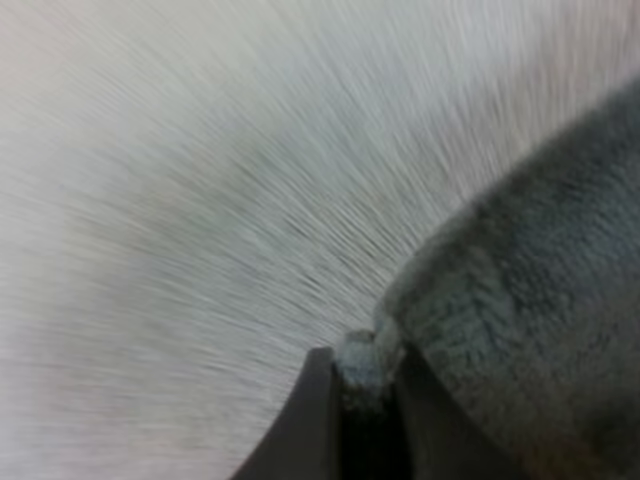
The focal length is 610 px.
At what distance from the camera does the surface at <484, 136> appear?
Roughly 221 mm.
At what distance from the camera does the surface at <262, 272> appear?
Roughly 220 mm.
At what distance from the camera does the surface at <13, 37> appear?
Roughly 220 mm.
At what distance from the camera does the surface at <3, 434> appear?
Roughly 221 mm.
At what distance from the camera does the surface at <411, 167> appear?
Roughly 222 mm.
